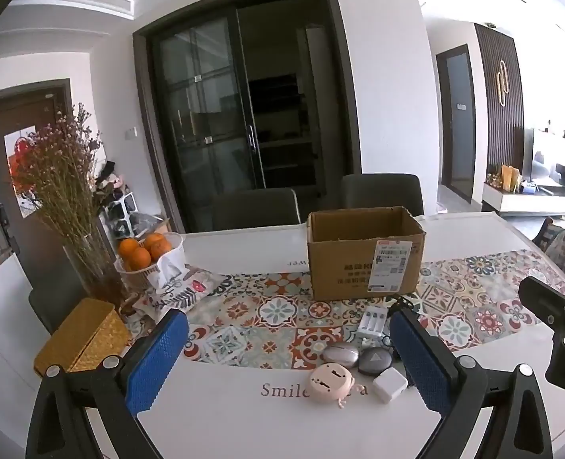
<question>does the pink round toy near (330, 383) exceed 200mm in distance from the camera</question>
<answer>Yes</answer>
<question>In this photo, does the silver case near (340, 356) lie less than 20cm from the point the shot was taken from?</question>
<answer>No</answer>
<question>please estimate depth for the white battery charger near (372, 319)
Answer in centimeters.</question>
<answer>43.8cm</answer>
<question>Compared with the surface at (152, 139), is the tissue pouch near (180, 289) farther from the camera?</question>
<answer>No</answer>
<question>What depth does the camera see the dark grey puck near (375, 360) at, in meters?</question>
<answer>0.332m</answer>
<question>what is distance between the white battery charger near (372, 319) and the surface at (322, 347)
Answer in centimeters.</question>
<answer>11.6cm</answer>
